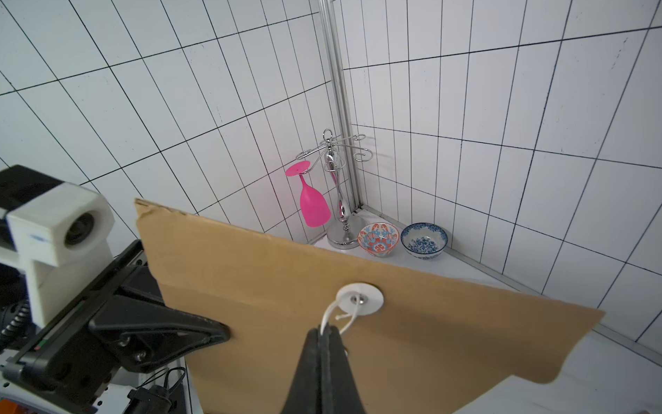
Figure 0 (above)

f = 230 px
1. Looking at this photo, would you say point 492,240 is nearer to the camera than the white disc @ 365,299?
nope
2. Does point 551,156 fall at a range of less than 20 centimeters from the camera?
nope
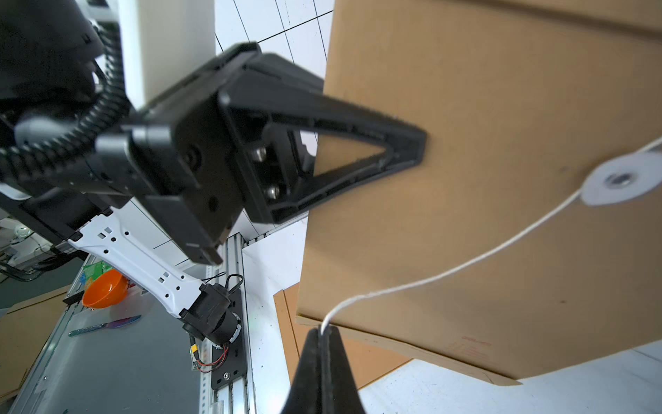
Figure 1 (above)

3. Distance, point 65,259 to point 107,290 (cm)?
It comes to 74 centimeters.
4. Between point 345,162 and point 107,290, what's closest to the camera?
Point 345,162 is closest.
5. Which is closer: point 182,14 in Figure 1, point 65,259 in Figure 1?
It looks like point 182,14 in Figure 1 is nearer.
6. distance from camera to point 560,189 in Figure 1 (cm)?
The camera is 10 centimeters from point 560,189 in Figure 1.
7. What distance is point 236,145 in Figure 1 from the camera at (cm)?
Roughly 9 centimeters.
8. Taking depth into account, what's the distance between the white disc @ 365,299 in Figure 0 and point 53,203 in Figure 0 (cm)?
Looks like 17 centimeters.
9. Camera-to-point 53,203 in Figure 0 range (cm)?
I'd say 11 centimeters.
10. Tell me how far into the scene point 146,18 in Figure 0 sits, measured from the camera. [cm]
The depth is 45 centimeters.
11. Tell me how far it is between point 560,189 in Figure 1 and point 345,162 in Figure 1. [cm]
It's about 9 centimeters.
